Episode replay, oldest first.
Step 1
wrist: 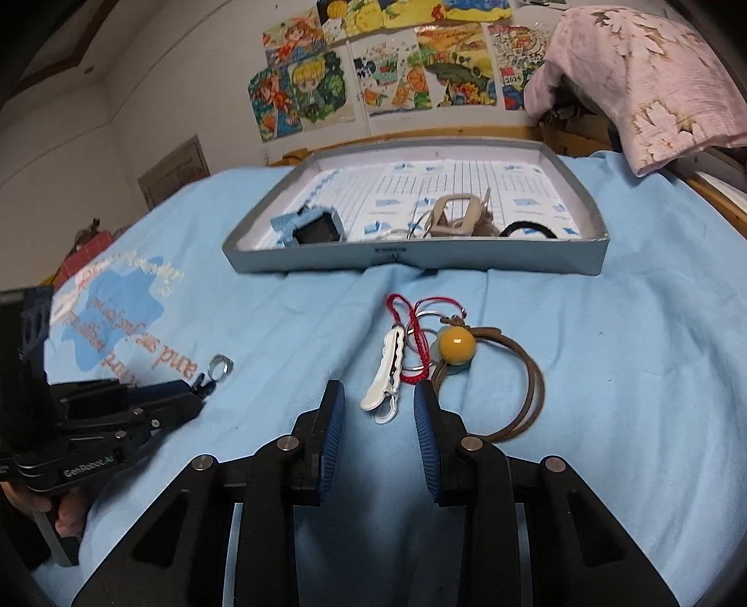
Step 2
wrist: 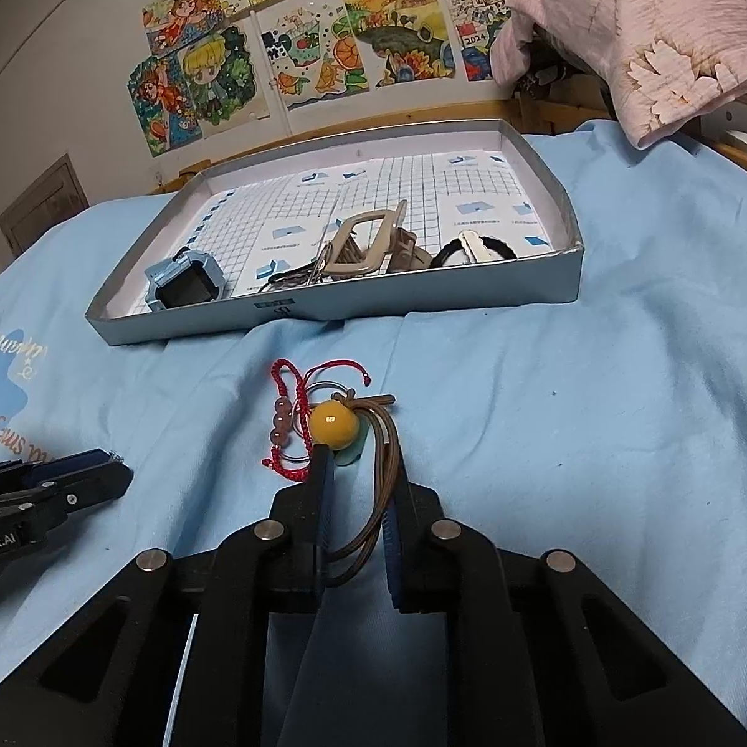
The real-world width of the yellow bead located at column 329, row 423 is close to 16 millimetres.
